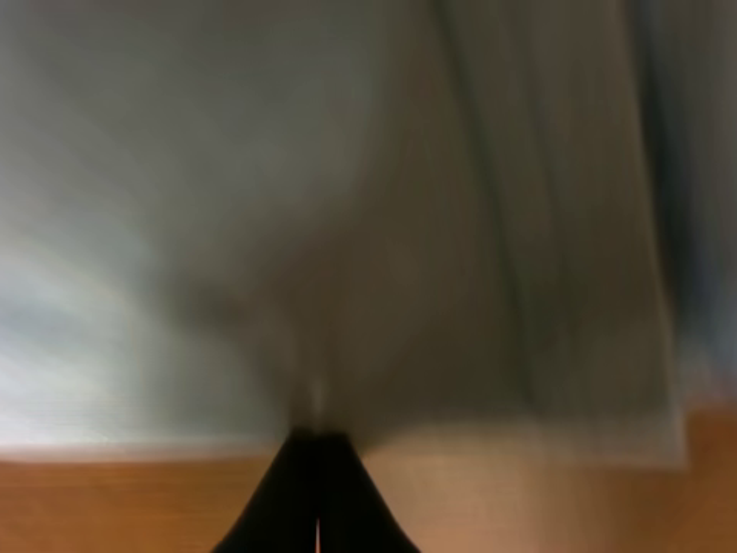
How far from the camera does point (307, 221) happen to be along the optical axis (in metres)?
0.07

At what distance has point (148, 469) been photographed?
106mm

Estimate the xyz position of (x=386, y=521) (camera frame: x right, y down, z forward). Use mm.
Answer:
(2, 30, 61)

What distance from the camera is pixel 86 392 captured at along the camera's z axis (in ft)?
0.31

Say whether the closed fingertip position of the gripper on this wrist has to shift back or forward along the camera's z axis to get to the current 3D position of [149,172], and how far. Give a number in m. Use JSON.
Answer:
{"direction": "back", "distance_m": 0.023}

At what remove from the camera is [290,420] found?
0.313ft

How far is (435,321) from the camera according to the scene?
0.08m

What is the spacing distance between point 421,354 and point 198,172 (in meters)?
0.05

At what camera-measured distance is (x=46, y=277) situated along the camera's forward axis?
81 millimetres

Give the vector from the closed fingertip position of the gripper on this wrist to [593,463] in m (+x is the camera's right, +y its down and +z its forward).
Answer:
(0.052, 0.000, 0.003)

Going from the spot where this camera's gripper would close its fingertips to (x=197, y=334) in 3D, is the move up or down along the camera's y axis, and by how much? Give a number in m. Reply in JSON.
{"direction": "up", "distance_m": 0.024}

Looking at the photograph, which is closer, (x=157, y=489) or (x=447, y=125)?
(x=447, y=125)

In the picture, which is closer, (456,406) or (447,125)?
(447,125)

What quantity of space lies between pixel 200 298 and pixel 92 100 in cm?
3.4

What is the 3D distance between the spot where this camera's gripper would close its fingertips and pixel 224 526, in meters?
0.04

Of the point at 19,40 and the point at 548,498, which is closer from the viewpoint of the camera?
the point at 19,40

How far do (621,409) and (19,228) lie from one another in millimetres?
107

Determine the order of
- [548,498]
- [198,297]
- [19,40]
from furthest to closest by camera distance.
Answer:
1. [548,498]
2. [198,297]
3. [19,40]

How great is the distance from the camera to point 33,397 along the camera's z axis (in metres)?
0.10

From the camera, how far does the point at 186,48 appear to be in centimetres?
6.3

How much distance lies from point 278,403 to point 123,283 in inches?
1.41

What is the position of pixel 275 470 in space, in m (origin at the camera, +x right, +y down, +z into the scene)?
(-0.014, 0.029, 0.073)

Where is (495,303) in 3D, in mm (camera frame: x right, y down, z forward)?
(20, 4, 81)

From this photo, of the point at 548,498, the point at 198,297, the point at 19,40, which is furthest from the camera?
the point at 548,498

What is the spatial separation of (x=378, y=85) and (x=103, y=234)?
0.161 ft

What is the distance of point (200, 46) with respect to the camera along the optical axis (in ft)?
0.20
